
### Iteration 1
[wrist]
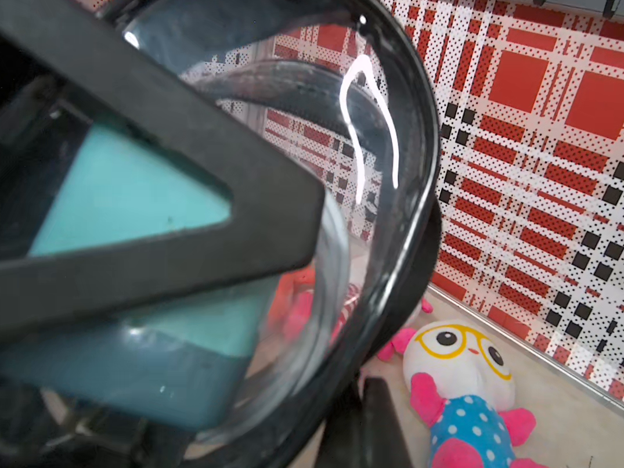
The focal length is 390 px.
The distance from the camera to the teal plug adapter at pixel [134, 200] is 6.3 centimeters.

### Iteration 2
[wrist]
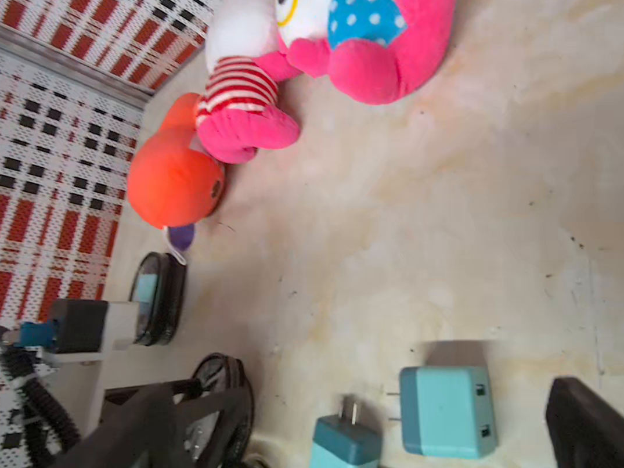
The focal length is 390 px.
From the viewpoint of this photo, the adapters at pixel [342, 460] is 25.3 centimeters away.

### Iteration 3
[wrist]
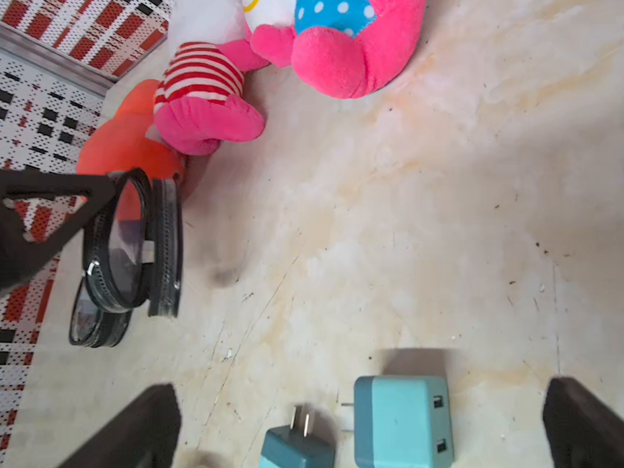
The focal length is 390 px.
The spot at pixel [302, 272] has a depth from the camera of 31.1 centimeters.

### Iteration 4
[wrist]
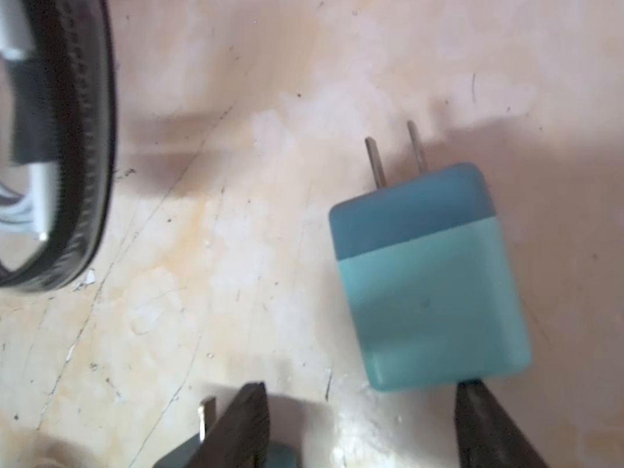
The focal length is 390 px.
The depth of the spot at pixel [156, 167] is 17.1 centimeters.
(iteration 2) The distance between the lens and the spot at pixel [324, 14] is 30.6 centimeters.
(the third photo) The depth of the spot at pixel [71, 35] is 74.4 centimeters.
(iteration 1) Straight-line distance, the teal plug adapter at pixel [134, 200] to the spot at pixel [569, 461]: 53.3 centimeters.
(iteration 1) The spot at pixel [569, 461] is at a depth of 42.4 centimeters.
